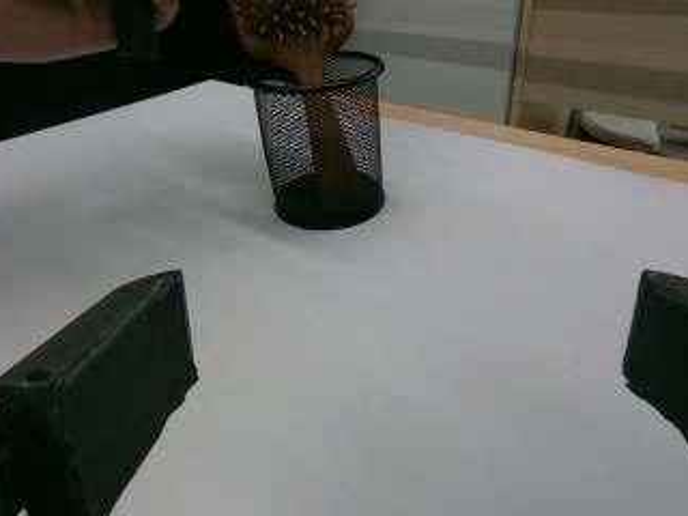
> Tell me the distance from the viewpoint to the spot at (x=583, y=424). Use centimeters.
18.9 cm
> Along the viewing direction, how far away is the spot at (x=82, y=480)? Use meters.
0.064 m
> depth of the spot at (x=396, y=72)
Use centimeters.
163.9 cm
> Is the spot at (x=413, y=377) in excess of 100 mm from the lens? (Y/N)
Y
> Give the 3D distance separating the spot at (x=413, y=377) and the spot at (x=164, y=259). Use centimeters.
18.7 cm
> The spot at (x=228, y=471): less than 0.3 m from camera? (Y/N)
Y
